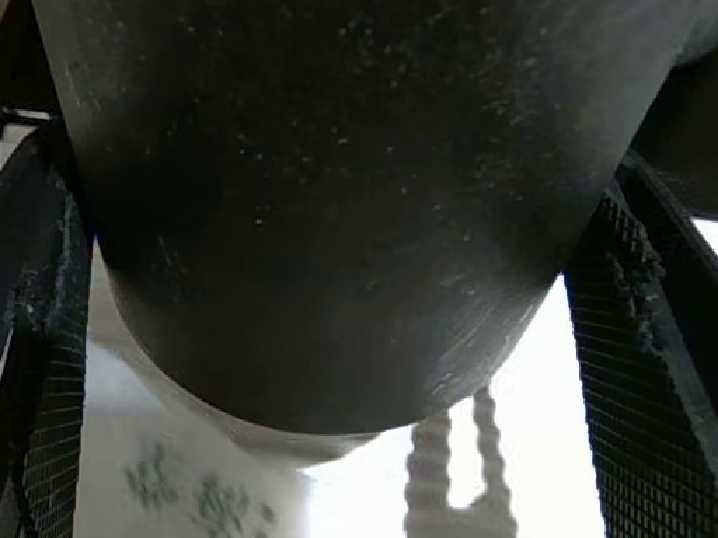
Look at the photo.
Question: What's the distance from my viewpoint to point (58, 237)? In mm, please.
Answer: Somewhere near 116 mm.

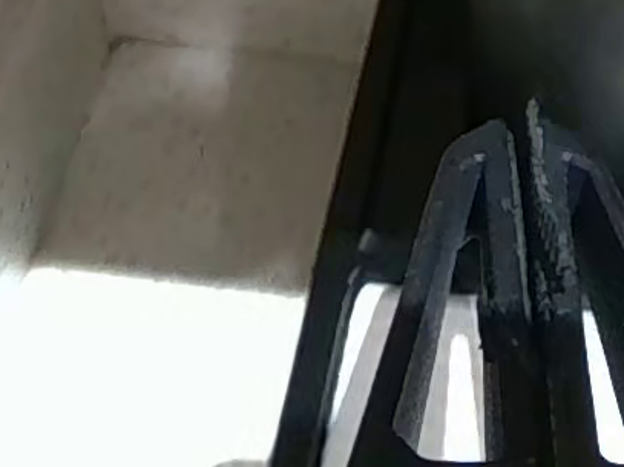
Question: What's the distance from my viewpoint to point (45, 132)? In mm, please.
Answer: Somewhere near 280 mm.

